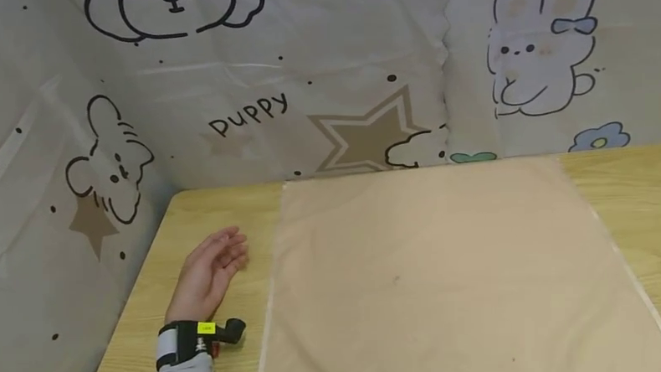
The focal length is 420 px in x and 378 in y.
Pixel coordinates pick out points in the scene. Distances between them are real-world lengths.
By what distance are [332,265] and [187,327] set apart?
0.22 m

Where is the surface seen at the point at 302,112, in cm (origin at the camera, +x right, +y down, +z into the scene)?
(-4.4, -12.8, 64.7)

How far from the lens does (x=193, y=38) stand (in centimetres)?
54.3

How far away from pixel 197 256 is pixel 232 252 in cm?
6.8

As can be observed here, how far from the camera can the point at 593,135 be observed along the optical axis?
2.267ft

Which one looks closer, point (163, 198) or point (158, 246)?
point (158, 246)

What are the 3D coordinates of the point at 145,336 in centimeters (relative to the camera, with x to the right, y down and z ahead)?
(-26.7, 23.8, 61.4)

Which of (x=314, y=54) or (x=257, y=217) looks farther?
(x=257, y=217)

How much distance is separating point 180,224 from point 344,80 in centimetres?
41.5

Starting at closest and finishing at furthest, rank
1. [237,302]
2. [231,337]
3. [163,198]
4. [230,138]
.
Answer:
1. [231,337]
2. [237,302]
3. [230,138]
4. [163,198]

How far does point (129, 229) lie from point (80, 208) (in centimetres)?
11.6

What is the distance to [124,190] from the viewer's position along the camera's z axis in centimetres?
71.2

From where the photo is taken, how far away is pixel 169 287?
66.4cm

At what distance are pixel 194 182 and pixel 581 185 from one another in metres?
0.68

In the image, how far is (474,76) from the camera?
600mm

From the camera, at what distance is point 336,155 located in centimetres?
72.5

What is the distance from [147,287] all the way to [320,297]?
0.29 meters

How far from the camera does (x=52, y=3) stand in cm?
57.3

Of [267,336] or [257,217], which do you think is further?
[257,217]

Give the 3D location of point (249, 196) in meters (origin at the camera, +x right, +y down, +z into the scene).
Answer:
(-0.151, 0.021, 0.777)

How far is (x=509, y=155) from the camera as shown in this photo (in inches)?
28.84

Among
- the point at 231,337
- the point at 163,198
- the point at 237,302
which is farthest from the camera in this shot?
the point at 163,198

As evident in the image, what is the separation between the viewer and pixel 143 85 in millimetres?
615
